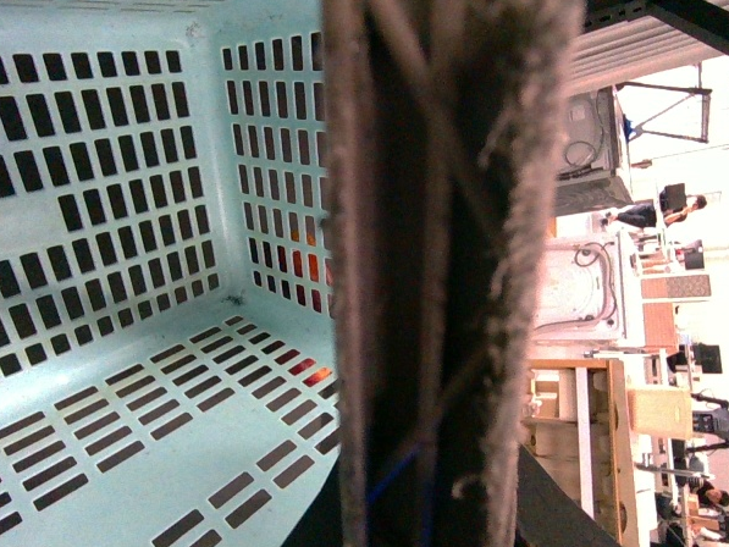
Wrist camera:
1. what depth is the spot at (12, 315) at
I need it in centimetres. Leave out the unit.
28.6
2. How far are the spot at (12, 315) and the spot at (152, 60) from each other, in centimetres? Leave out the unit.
17.2
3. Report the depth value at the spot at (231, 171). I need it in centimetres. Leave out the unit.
34.9
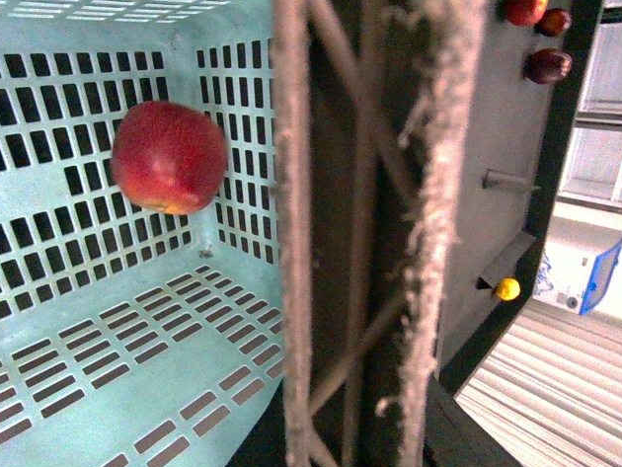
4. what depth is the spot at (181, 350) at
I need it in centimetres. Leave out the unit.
27.7
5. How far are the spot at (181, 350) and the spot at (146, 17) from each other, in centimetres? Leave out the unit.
22.7
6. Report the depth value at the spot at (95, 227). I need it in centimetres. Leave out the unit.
29.7
